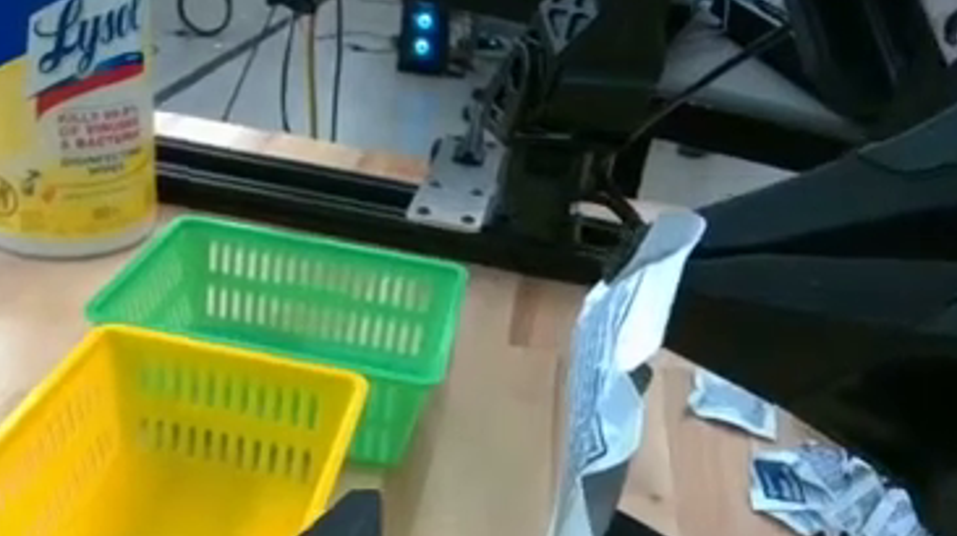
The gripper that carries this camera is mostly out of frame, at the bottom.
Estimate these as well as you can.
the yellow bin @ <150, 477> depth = 350 mm
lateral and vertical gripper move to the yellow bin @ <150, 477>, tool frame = Left: 116 mm, then down: 102 mm
